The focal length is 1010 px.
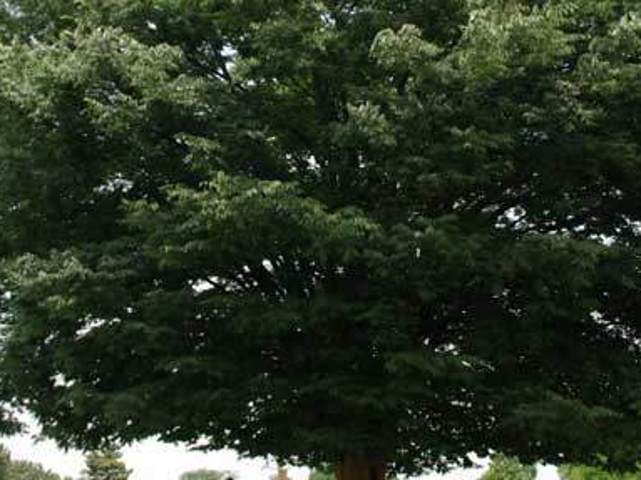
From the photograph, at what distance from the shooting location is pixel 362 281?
1981 centimetres

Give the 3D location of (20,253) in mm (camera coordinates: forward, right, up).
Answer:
(19633, -5896, -265)

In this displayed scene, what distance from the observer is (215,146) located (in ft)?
56.3

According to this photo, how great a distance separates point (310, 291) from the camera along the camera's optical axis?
803 inches

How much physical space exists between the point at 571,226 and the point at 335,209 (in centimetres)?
543

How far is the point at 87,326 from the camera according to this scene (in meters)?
19.6

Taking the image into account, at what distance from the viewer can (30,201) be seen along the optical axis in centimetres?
1914

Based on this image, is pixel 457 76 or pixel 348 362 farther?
pixel 348 362

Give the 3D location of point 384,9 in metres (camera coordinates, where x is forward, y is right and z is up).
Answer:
(18.32, 1.16, 4.24)

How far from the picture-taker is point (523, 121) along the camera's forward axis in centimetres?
1805

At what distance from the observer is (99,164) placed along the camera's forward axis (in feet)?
62.3

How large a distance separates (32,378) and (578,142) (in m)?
11.7

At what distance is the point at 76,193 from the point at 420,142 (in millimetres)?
6896

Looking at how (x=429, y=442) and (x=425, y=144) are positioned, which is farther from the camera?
(x=429, y=442)

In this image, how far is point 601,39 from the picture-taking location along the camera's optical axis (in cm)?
1704

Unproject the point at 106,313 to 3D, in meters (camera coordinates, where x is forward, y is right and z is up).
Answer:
(18.87, -4.02, -1.37)

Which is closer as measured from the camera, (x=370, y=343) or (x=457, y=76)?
(x=457, y=76)

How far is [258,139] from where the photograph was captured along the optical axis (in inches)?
706

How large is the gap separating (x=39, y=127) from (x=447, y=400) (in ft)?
31.7

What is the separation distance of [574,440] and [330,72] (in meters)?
8.10

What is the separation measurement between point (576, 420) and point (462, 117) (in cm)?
562
